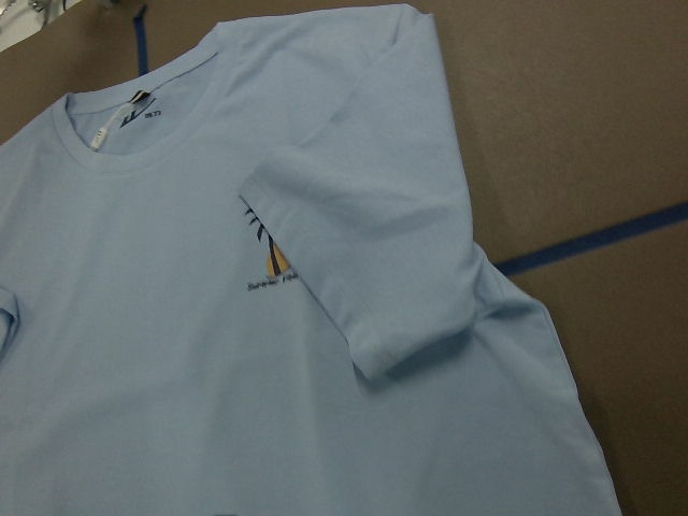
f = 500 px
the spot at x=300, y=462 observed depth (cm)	28.8
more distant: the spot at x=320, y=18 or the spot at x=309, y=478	spot at x=320, y=18
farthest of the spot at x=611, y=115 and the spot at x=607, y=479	spot at x=611, y=115
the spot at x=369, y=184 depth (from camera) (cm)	32.3
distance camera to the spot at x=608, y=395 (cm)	25.1
